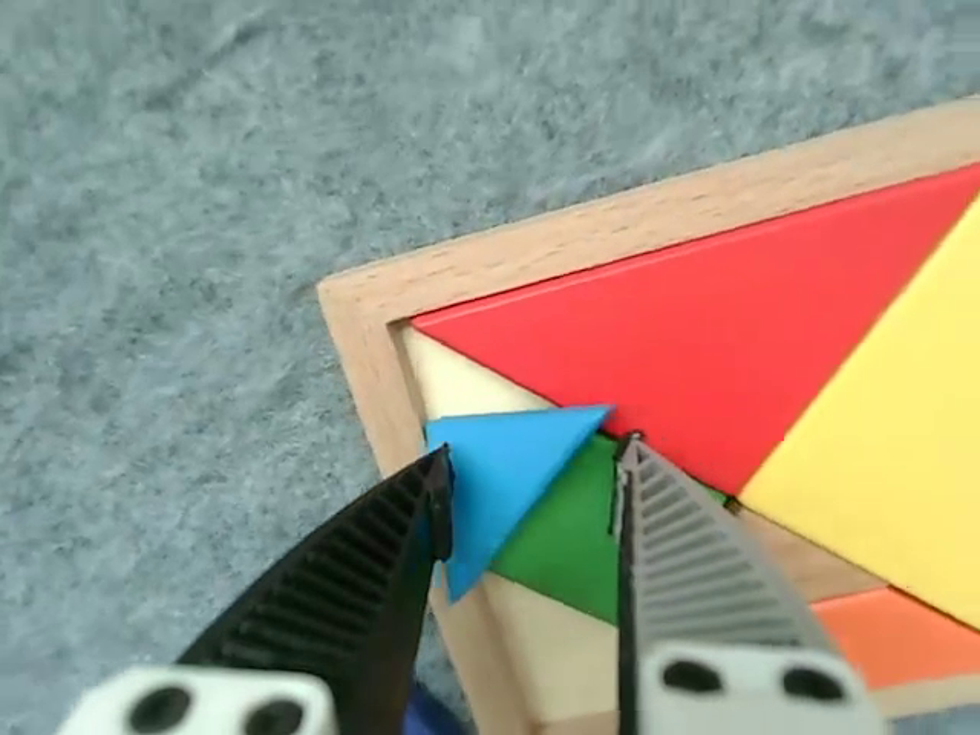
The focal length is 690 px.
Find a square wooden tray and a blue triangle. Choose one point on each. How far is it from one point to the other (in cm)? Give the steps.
Square wooden tray: at (369, 302), depth ~ 11.8 cm
Blue triangle: at (506, 455), depth ~ 12.1 cm
Difference across the image ~ 3.5 cm
Depth difference = 12.1 - 11.8 = 0.3 cm
Distance = sqrt(difference across the image**2 + depth difference**2) = sqrt(3.5**2 + 0.3**2) = 3.5 cm
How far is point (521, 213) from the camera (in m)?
0.121
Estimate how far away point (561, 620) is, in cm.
14.8
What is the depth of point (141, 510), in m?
0.143
